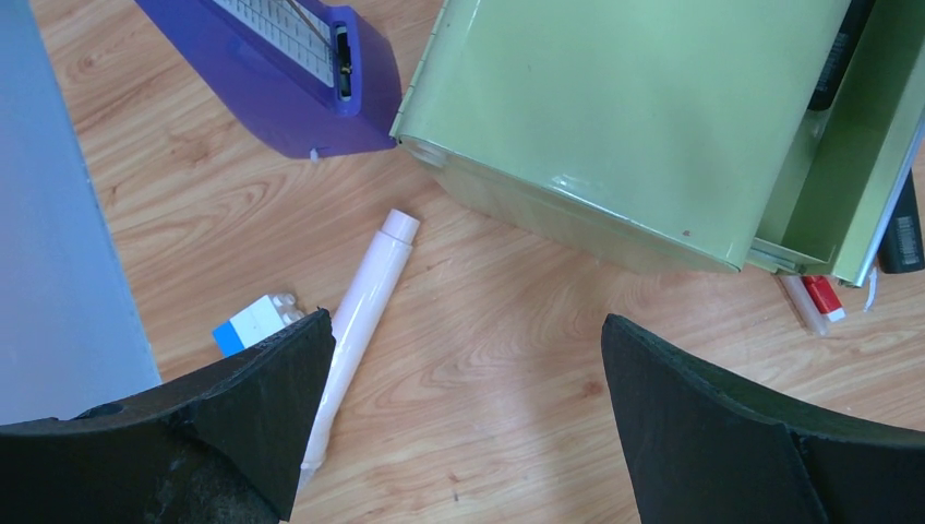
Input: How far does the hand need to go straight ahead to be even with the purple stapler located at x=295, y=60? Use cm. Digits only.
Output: 19.5
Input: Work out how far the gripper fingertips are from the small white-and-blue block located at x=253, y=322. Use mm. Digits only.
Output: 278
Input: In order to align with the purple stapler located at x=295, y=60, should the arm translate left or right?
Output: left
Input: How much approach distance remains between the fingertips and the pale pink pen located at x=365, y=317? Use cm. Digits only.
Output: 11.7
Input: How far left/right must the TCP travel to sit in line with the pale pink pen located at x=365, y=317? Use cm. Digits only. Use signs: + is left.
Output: 8.0
